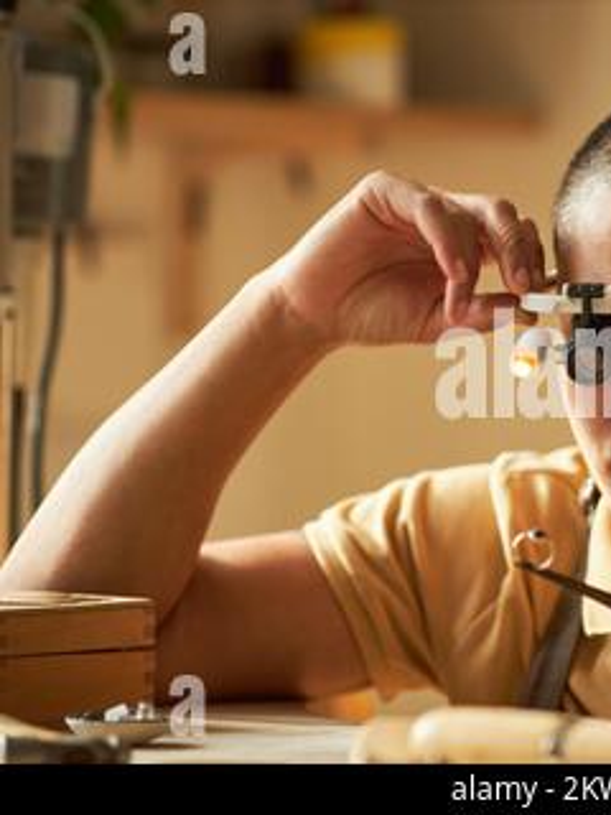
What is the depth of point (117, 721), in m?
1.767
